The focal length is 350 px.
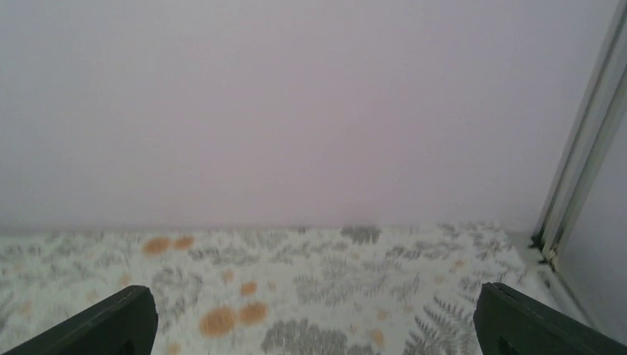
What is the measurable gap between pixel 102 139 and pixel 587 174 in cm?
61.3

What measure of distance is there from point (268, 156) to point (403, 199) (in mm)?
198

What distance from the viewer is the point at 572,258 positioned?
443 mm

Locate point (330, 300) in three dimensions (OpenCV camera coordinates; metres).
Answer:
(0.021, 0.144, 0.407)

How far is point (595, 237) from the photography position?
407 mm

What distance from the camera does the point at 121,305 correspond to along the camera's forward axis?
80 mm

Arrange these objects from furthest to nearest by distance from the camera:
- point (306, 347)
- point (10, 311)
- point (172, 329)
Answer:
point (10, 311) > point (172, 329) > point (306, 347)

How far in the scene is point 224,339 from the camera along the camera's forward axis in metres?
0.374

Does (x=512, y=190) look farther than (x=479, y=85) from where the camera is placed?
Yes

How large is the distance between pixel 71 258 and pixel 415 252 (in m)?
0.487

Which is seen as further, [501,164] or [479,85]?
[501,164]

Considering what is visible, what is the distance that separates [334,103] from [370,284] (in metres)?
0.224

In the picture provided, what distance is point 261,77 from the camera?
1.330 feet

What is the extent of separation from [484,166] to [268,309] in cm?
32.7

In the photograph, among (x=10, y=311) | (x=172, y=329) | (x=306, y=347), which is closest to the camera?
(x=306, y=347)

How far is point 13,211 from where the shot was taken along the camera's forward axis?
538 millimetres

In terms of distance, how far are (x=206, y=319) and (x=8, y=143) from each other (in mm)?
373

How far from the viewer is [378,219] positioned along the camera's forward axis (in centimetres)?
51.0

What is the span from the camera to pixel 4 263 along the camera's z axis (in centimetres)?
49.8

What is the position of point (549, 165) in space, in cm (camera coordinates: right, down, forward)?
(30.5, -1.5, 44.7)

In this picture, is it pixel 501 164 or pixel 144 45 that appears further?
pixel 501 164

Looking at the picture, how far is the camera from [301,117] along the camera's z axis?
1.410 feet

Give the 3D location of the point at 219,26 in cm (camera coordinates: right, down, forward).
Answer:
(-10.2, -16.4, 37.7)
